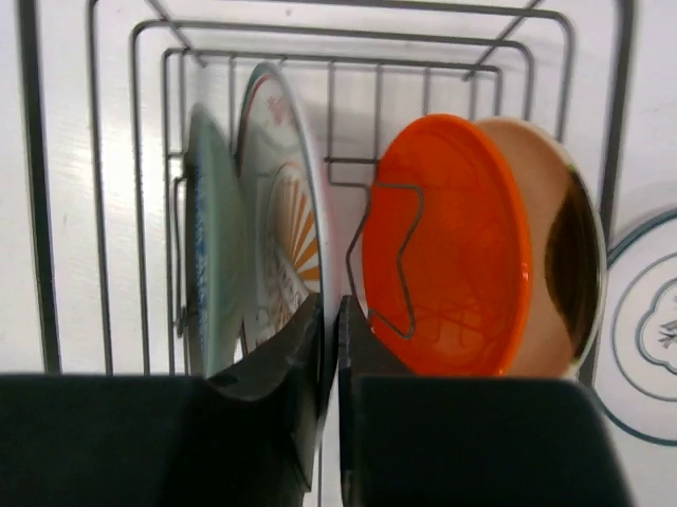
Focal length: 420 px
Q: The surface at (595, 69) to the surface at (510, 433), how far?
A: 32.5 centimeters
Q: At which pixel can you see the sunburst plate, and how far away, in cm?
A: (280, 231), 19.5 centimeters
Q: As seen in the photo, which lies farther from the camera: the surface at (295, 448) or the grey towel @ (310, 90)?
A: I can't see the grey towel here.
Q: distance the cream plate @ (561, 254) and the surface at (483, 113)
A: 15.8 centimeters
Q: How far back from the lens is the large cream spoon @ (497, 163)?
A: I don't see the large cream spoon anywhere in the frame.
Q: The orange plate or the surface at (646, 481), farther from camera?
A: the surface at (646, 481)
